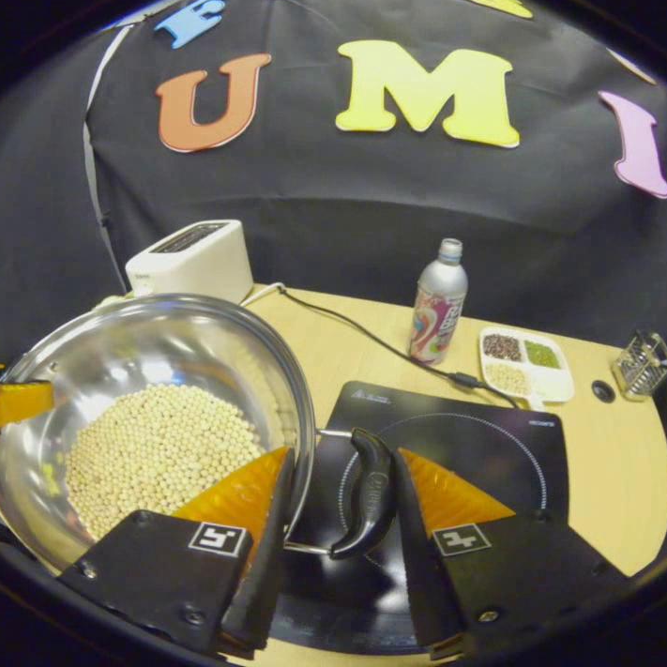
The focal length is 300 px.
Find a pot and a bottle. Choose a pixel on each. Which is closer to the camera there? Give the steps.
Pot: at (147, 348), depth ≈ 22.7 cm
Bottle: at (439, 315), depth ≈ 39.0 cm
Comparison: 22.7 < 39.0
Closer to the camera: pot
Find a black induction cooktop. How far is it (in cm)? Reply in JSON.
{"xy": [486, 451], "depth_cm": 26.4}
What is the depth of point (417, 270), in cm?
64.8
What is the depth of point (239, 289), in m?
0.580
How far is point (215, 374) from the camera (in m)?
0.224
